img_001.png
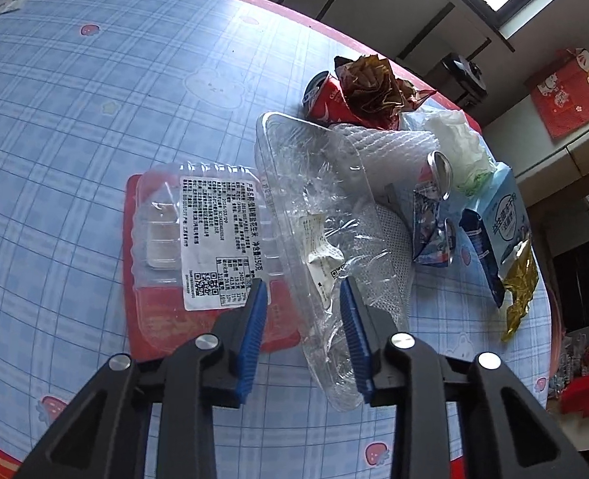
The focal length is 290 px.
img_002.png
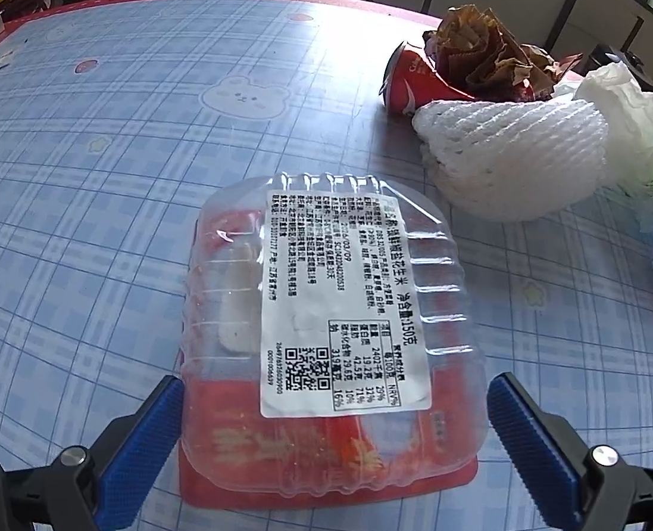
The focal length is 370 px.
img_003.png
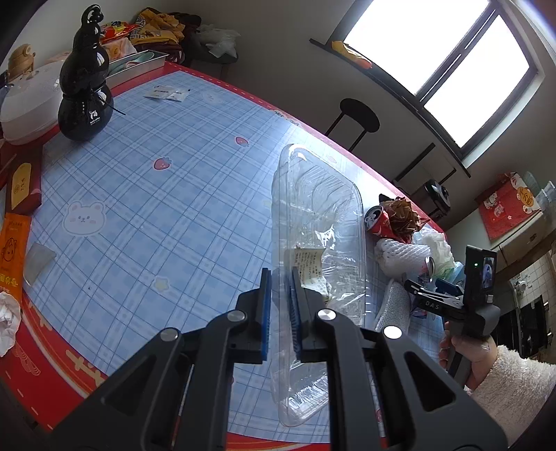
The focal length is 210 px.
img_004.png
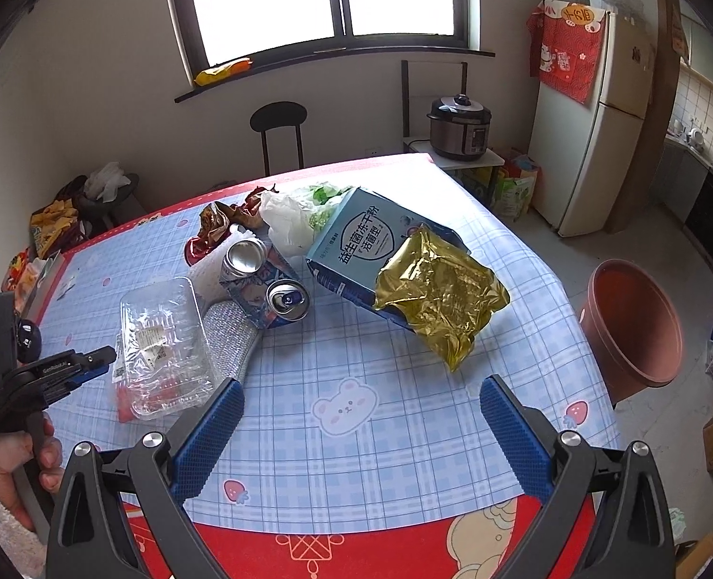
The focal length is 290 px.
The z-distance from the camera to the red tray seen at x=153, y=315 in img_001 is 173 millimetres.
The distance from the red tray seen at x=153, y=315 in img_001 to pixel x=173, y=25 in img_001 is 326 millimetres.
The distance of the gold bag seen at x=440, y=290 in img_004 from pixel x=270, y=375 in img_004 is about 209 millimetres.
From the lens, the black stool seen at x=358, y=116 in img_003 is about 988 millimetres away.
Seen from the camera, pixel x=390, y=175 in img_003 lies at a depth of 1439 millimetres.
